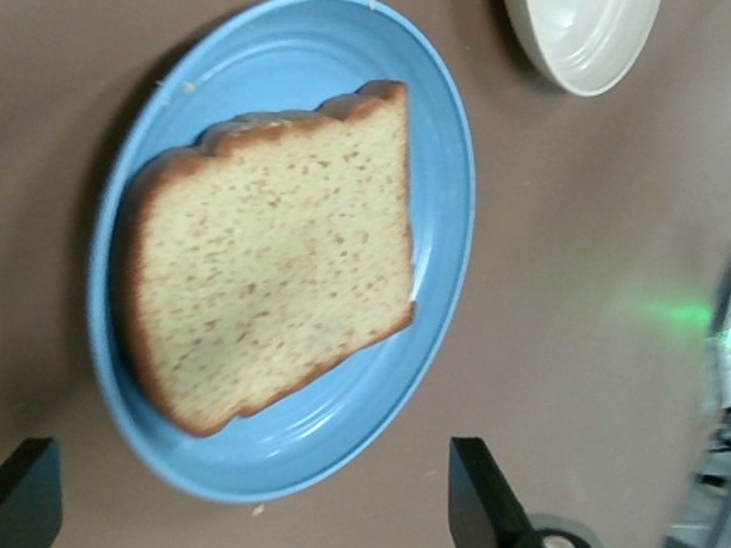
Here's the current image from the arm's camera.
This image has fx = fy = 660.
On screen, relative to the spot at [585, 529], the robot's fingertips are higher.
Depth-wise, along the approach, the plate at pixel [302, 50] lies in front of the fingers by 11 centimeters.
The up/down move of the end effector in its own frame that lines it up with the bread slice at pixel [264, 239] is 4 centimeters up.
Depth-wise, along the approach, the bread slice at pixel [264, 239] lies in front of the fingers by 9 centimeters.
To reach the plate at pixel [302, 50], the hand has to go right.
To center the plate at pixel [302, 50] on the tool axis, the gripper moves 1 centimeter right and 11 centimeters up.
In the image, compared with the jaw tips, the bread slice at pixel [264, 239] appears higher.
